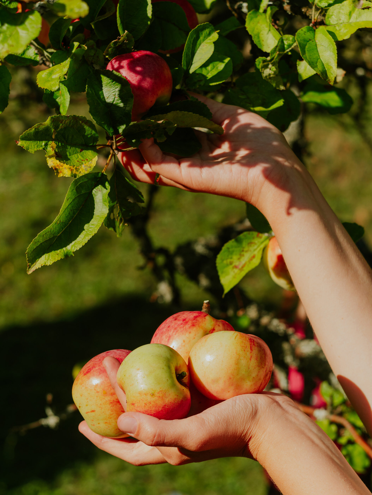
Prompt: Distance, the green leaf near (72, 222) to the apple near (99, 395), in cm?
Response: 16.6 cm

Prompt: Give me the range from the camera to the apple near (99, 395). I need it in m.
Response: 0.522 m

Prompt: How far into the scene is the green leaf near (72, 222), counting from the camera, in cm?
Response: 45.6 cm

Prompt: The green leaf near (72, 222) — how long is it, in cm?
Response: 9.6 cm

